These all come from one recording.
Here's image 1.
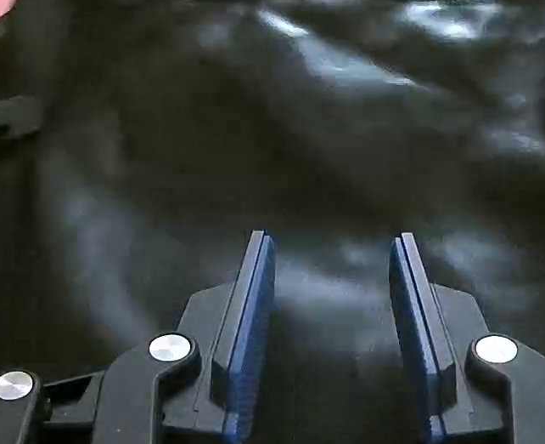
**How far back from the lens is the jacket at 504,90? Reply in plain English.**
The depth at the jacket at 504,90 is 143 mm.

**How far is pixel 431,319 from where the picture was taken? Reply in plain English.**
From the viewpoint of this photo, pixel 431,319 is 89 mm away.

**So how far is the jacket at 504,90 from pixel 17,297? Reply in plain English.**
The Euclidean distance from the jacket at 504,90 to pixel 17,297 measures 175 mm.

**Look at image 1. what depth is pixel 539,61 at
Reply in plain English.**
Pixel 539,61 is at a depth of 142 mm.

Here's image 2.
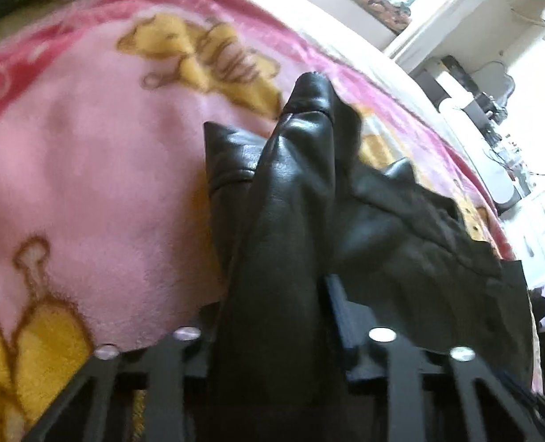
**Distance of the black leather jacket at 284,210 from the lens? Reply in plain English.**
The estimated depth of the black leather jacket at 284,210 from the camera is 104 mm.

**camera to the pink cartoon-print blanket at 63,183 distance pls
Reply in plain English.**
Relative to the camera, the pink cartoon-print blanket at 63,183 sits at a depth of 115 mm.

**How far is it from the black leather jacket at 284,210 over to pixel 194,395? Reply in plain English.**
The real-world distance between the black leather jacket at 284,210 and pixel 194,395 is approximately 72 mm.

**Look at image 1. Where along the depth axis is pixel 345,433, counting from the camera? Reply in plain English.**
From the look of it, pixel 345,433 is 122 mm from the camera.

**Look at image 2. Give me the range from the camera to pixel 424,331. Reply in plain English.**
In camera coordinates, pixel 424,331 has a depth of 153 mm.

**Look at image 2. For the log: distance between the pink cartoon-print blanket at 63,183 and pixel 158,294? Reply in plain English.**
Pixel 158,294 lies at a distance from the pink cartoon-print blanket at 63,183 of about 80 mm.

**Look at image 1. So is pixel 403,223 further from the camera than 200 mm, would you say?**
No

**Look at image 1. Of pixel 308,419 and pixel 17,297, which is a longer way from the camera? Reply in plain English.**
Ranking pixel 308,419 and pixel 17,297 by depth, the farther comes out as pixel 17,297.

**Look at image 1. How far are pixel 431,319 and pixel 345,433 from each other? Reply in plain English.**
The straight-line distance between pixel 431,319 and pixel 345,433 is 49 mm.

